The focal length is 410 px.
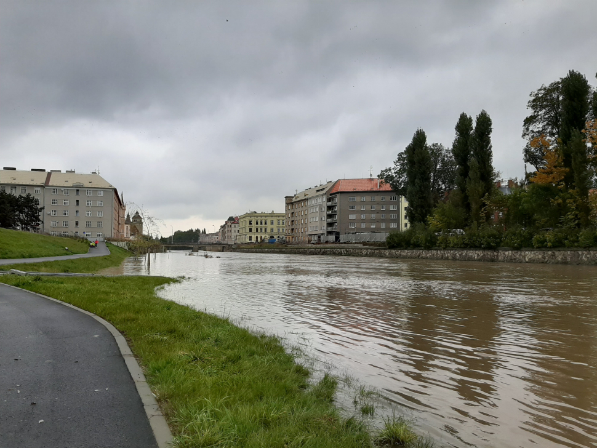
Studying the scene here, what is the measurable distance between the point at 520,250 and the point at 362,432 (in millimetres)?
45654

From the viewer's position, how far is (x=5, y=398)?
4.64 m

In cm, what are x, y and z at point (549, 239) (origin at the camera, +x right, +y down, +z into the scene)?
(2428, 146, 4000)

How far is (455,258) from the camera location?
5178 centimetres

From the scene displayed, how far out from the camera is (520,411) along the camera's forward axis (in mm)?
5152

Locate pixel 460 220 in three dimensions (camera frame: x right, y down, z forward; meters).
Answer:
(20.99, -0.44, 53.62)

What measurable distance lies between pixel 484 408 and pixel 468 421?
0.49 metres

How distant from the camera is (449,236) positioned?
54.0 meters

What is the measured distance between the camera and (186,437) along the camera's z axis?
3604 mm

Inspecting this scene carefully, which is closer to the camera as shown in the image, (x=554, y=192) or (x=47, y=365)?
(x=47, y=365)

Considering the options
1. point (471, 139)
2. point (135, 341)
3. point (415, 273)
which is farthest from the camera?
point (471, 139)

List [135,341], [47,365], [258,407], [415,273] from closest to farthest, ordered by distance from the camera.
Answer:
[258,407]
[47,365]
[135,341]
[415,273]

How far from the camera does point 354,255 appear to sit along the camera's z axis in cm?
7444

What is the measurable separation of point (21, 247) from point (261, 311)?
29.4 metres

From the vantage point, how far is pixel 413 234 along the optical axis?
61.1m

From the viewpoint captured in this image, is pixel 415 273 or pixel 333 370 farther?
pixel 415 273

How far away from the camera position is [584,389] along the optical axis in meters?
5.85

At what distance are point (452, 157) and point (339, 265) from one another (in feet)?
138

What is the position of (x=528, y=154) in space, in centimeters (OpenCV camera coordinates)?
(2930, -880, 5266)

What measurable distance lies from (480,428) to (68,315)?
920 centimetres

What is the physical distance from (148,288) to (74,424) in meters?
14.9

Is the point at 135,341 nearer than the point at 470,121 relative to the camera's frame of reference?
Yes

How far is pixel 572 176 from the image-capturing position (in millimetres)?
40875
